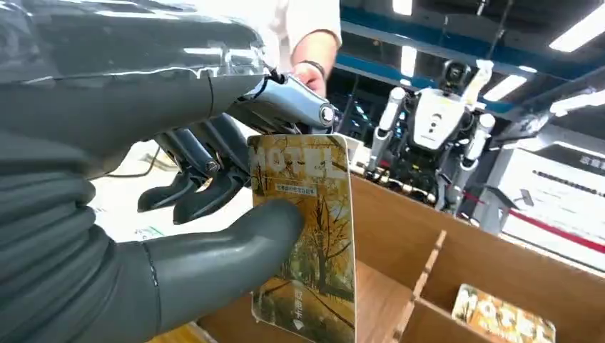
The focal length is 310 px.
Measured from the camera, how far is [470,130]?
1.95 m

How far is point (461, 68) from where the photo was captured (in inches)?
78.24

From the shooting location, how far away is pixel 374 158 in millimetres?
2142
